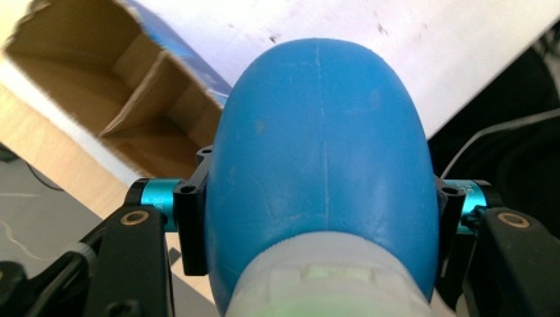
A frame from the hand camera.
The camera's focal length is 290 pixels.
For this image, determine the depth of the point at (193, 246). Reply in plain English. Answer: Its depth is about 8.3 cm.
For this image, determine the depth of the point at (402, 237). Reply in plain English. Answer: Its depth is about 6.6 cm.
For this image, determine the depth of the point at (329, 226). Reply in plain English. Answer: Its depth is about 6.4 cm.
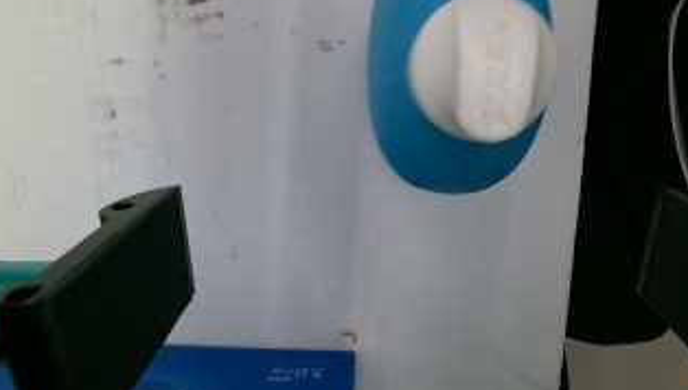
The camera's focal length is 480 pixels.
For this image, determine the depth of the point at (281, 132). Reply in plain English. Answer: Its depth is about 29.5 cm.
For this image, determine the depth of the point at (423, 42). Reply in plain English. Answer: Its depth is about 10.6 cm.
For this image, determine the depth of the point at (487, 36). Reply in plain English. Answer: Its depth is about 9.8 cm.
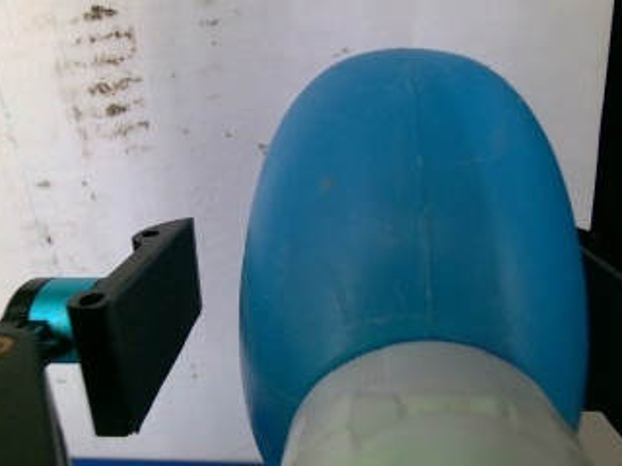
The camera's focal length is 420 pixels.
For this image, determine the depth of the point at (61, 136). Reply in plain English. Answer: Its depth is about 22.3 cm.
For this image, determine the depth of the point at (127, 204). Reply in plain English. Answer: Its depth is about 23.0 cm.
For this image, determine the depth of the point at (197, 189). Reply in plain English. Answer: Its depth is about 22.4 cm.
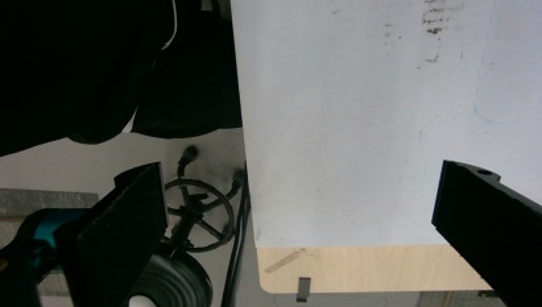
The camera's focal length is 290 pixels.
For this image, determine the depth of the point at (383, 117). Reply in plain English. Answer: Its depth is about 37.7 cm.
For this image, determine the depth of the point at (228, 40). Reply in plain English. Answer: Its depth is about 45.5 cm.
For this image, determine the depth of the point at (111, 183). Reply in plain English. Answer: Its depth is about 119.2 cm.
